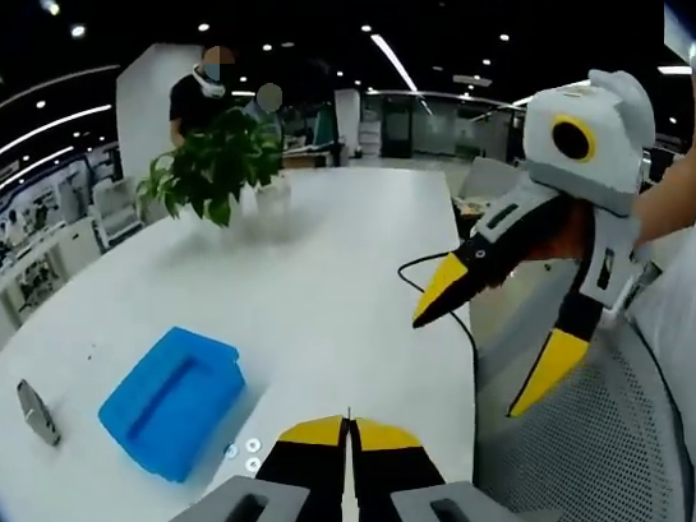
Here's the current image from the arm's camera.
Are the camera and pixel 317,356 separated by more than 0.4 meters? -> Nope
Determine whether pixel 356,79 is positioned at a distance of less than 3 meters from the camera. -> Nope
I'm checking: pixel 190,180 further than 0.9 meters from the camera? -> Nope
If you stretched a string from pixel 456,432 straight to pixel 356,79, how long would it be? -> approx 6.163 meters
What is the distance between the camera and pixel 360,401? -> Close to 0.260 meters.
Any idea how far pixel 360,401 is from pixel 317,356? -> roughly 0.085 meters
